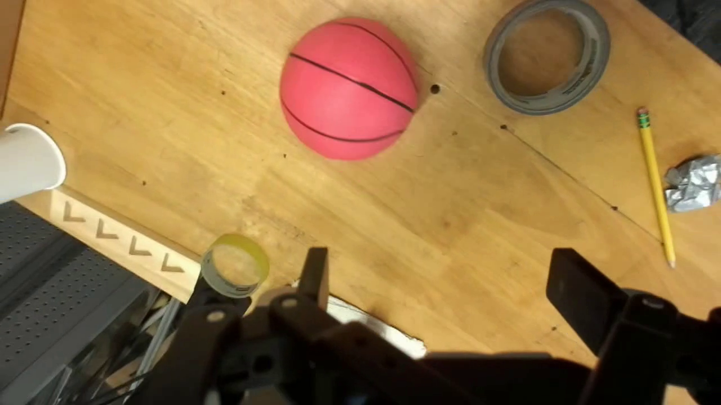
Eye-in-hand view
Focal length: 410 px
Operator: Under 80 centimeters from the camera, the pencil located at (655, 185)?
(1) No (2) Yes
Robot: 2
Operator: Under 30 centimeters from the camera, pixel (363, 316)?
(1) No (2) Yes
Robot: 1
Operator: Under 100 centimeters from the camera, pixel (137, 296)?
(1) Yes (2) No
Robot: 2
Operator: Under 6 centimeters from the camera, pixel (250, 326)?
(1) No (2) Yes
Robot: 1
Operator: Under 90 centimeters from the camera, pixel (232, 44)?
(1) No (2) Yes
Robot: 2
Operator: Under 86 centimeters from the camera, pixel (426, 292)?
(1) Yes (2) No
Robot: 1
